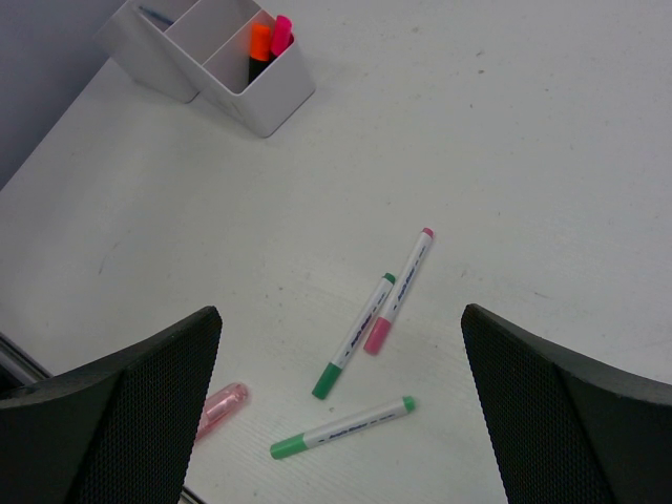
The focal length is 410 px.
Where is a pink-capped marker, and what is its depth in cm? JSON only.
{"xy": [400, 291], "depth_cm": 35.8}
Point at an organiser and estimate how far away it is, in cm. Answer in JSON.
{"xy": [185, 58], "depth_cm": 43.6}
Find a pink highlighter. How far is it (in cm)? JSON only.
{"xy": [225, 401], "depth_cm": 35.8}
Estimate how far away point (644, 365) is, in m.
0.29
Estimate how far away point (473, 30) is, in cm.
46.5
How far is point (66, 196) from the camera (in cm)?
54.1
